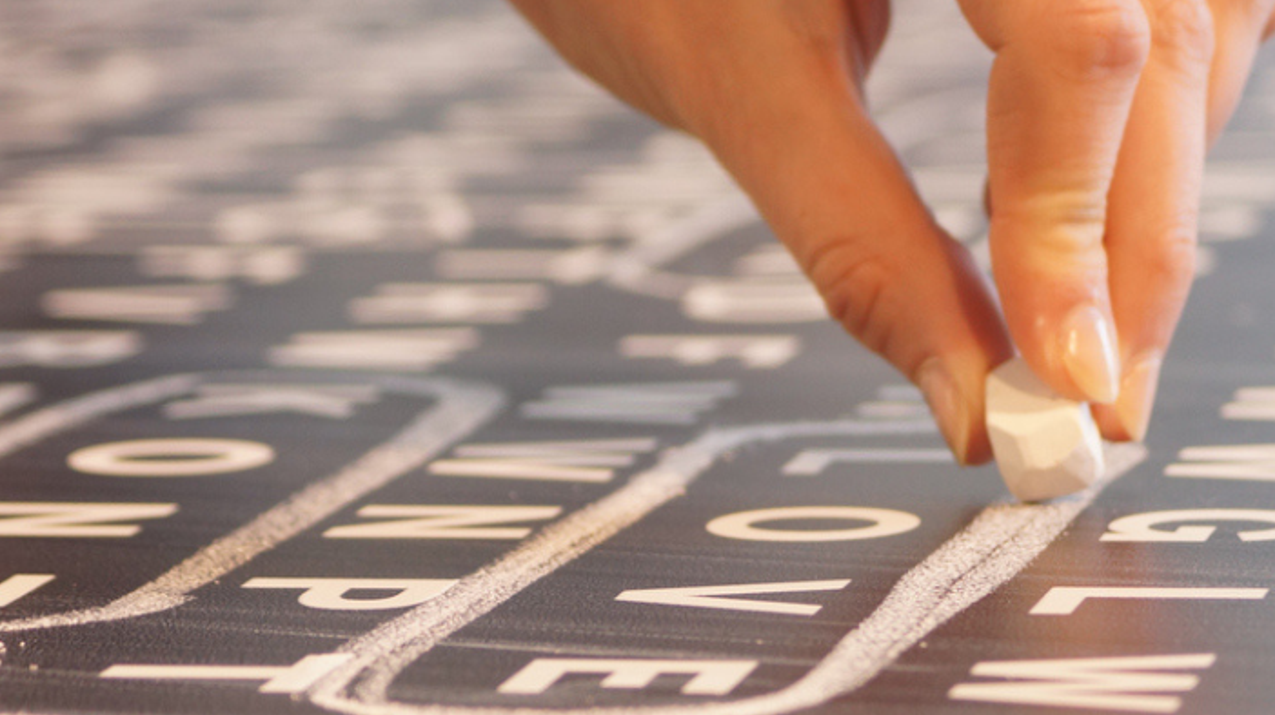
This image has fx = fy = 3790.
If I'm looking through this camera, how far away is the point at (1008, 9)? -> It's 0.441 m away.
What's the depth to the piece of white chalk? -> The camera is 0.442 m from the piece of white chalk.
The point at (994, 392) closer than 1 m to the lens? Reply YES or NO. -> YES
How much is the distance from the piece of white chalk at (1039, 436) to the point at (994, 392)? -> It comes to 0.013 m.
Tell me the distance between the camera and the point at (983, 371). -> Approximately 0.460 m.
